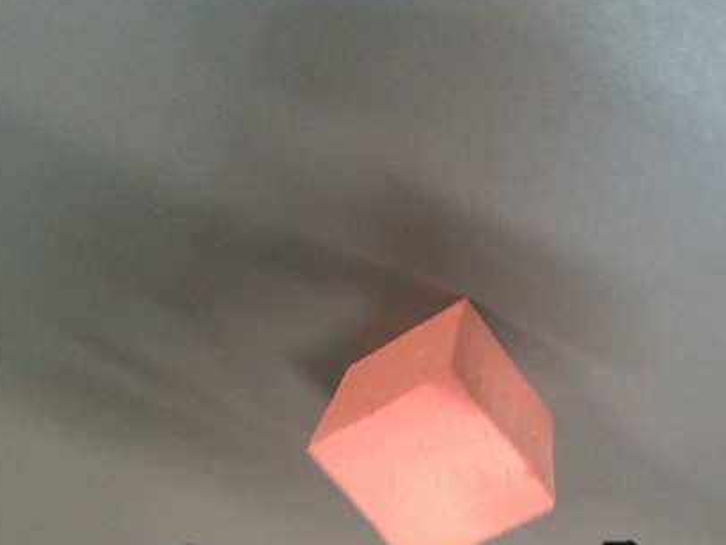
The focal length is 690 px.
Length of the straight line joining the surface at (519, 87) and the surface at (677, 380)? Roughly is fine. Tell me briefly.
It's about 13 cm.

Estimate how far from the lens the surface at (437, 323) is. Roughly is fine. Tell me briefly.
About 25 cm.

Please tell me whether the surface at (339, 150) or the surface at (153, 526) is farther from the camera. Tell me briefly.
The surface at (153, 526) is the farther one.

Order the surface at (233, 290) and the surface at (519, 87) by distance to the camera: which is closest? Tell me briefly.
That's the surface at (519, 87).

